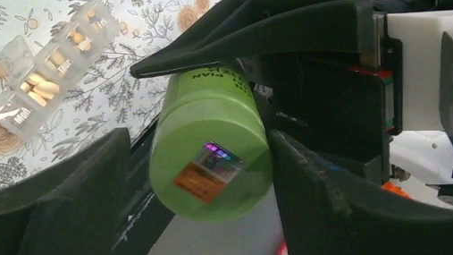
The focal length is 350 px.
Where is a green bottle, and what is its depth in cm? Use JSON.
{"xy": [210, 161], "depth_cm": 13.5}
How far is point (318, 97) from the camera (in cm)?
18.8
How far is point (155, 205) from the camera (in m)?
0.444
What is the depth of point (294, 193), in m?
0.110
